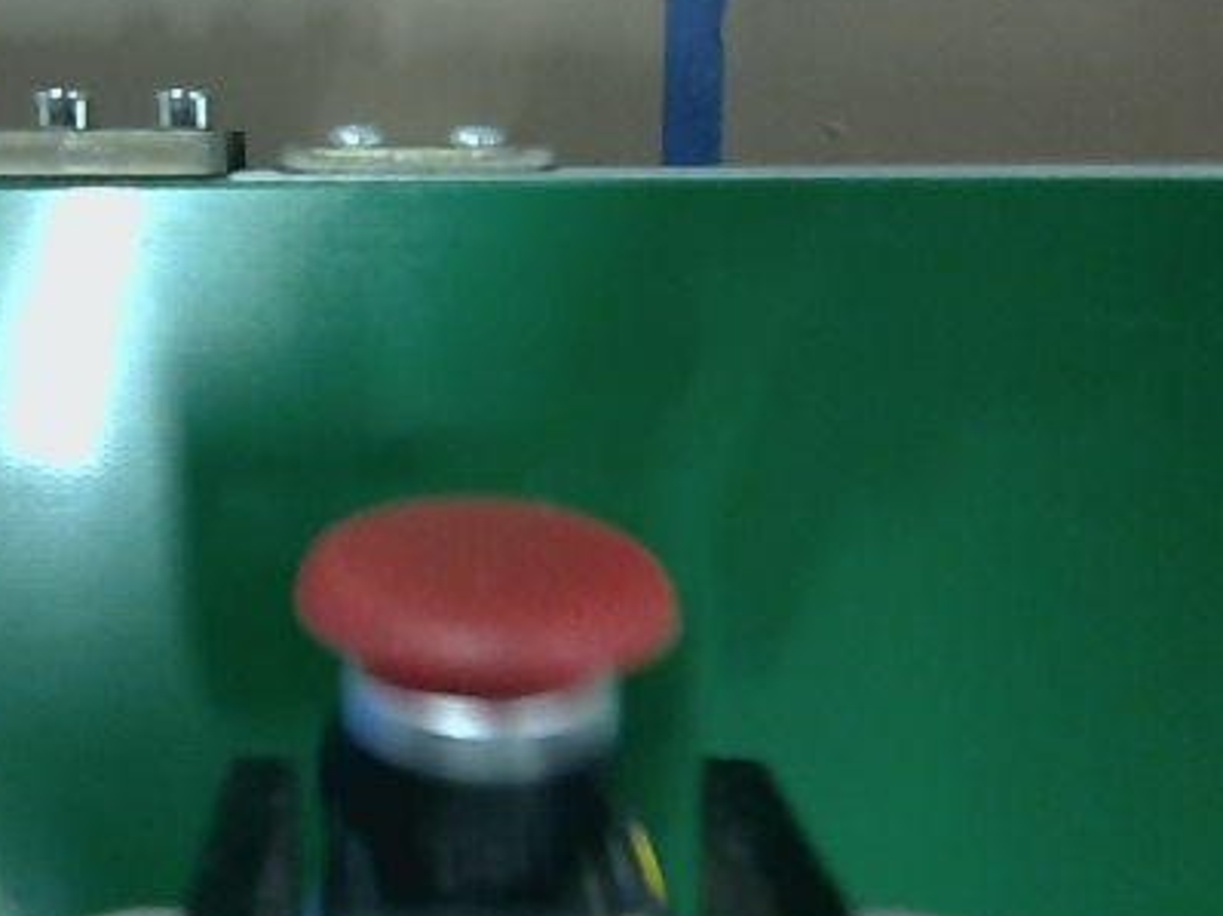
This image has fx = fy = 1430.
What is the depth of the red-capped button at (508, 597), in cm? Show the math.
Actual span ≈ 4.0 cm
Endpoints: (298, 597), (675, 597)
Span in the image = 675 - 298 = 377 px
Depth = focal length * actual span / span in the image = 1430 * 4.0 / 377 = 15.2 cm
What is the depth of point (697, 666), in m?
0.18
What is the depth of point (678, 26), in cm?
23.2
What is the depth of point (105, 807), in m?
0.18
